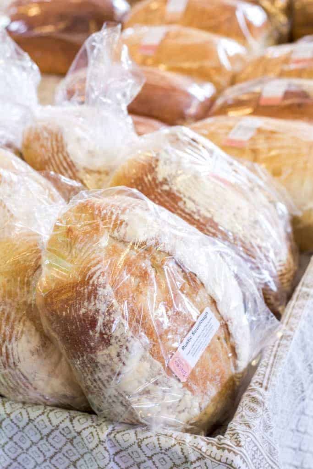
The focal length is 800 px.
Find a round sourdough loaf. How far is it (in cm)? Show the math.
Pixel: (217, 202)
Opposite edges: (141, 138), (295, 269)
Size in the image = √((295 − 141)² + (269 − 138)²) = 202 px
Physical size ≈ 23.6 cm
Depth = focal length × physical size ÷ size in the image = 800 × 23.6 ÷ 202 = 93.5 cm
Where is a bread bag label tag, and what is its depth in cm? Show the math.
Pixel: (194, 345)
Opposite edges: (176, 375), (212, 313)
Size in the image = √((212 − 176)² + (375 − 313)²) = 72 px
Physical size ≈ 6.8 cm
Depth = focal length × physical size ÷ size in the image = 800 × 6.8 ÷ 72 = 75.6 cm
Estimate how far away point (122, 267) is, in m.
0.741
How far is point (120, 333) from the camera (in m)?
0.725
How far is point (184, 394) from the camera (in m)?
0.756
